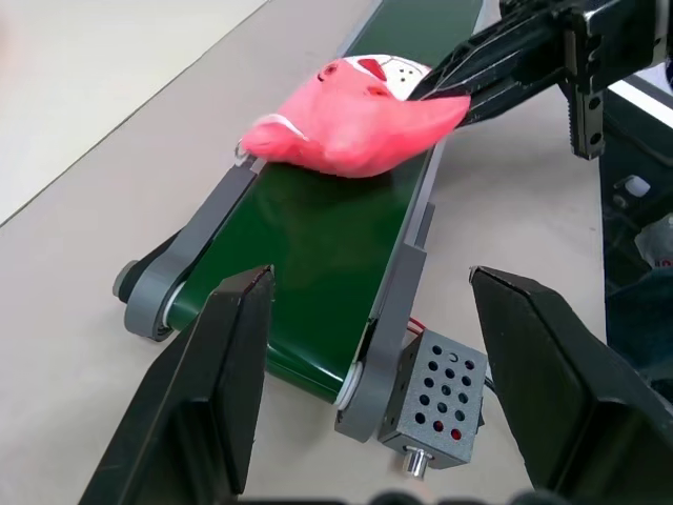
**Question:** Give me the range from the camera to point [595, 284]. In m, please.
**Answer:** About 0.313 m.

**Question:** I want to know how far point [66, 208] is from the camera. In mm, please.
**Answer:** It's roughly 253 mm from the lens.

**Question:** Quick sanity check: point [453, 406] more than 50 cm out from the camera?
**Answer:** No.

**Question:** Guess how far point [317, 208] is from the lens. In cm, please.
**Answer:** About 20.8 cm from the camera.

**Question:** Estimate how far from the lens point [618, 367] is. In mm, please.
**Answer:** Close to 64 mm.

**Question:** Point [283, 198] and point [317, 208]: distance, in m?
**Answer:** approx 0.017 m

